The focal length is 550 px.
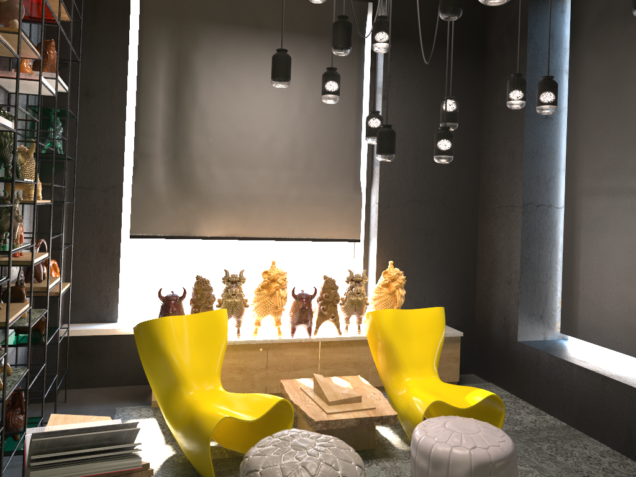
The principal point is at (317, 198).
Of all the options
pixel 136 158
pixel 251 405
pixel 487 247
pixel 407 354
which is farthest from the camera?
pixel 487 247

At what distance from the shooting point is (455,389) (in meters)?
3.90

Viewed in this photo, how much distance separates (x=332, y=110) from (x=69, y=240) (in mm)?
2663

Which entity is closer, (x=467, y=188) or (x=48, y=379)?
(x=48, y=379)

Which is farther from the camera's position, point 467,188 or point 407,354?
point 467,188

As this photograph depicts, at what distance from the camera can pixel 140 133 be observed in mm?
4874

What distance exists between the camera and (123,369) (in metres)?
4.83

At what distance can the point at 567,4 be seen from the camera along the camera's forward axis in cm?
509

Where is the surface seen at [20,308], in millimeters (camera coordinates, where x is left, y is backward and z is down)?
(1514, -2799, 562)

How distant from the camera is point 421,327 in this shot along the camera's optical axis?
4.25 meters

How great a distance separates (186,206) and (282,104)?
1318 millimetres

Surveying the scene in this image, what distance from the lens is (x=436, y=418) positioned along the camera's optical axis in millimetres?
3403

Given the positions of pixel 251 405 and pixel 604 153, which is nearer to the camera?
pixel 251 405

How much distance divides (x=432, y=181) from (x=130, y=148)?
291 centimetres

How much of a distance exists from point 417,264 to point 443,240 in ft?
1.23

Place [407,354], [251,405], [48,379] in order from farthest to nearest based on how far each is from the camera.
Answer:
[48,379], [407,354], [251,405]

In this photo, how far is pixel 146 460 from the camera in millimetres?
3462

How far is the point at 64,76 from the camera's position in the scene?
4.42 m

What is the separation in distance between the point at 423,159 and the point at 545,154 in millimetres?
1110

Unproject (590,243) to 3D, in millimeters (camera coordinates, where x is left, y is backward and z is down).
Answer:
(-2338, -4715, 382)

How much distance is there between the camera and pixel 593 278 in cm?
467

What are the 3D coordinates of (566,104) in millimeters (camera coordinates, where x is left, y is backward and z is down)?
(-2302, -5084, -870)

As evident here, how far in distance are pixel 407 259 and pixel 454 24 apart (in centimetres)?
240
